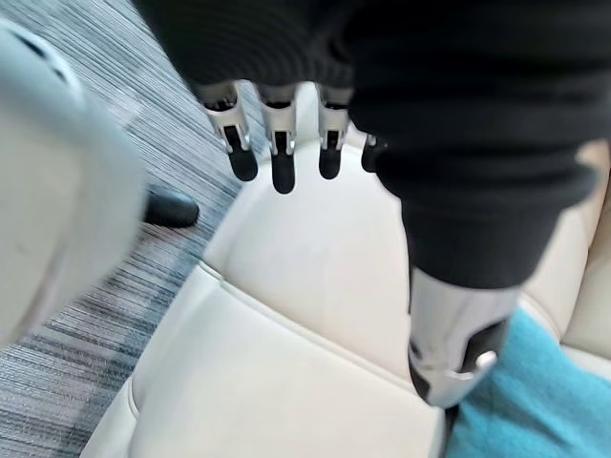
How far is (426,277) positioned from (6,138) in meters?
0.198

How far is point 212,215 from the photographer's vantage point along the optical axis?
23.75 inches

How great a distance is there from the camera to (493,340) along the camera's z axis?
6.6 centimetres

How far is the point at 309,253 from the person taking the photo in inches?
12.50

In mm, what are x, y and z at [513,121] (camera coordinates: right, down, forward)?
(30, -18, 44)

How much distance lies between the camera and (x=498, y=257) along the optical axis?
0.054 metres

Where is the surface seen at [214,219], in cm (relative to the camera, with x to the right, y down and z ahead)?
(-20.8, -3.6, 60.4)

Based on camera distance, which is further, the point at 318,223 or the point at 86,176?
the point at 318,223

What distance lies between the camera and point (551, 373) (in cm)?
31.1

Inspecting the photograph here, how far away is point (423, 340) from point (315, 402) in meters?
0.242

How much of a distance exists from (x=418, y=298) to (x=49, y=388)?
2.176 ft

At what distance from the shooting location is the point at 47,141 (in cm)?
15.3

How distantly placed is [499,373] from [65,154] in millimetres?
434

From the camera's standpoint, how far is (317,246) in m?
0.316

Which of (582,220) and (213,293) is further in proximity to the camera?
(582,220)

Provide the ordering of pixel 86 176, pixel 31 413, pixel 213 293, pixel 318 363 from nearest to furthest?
pixel 86 176 → pixel 318 363 → pixel 213 293 → pixel 31 413

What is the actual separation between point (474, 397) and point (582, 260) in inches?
18.11

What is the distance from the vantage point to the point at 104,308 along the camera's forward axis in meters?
0.511

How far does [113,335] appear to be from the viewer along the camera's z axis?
0.519 m

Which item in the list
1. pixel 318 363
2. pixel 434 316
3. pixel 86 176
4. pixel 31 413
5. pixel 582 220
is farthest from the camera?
pixel 582 220

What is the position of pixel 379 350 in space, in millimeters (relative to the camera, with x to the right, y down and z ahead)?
(70, 120, 305)

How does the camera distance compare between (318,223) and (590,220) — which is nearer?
(318,223)

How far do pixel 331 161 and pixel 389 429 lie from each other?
11.72 inches
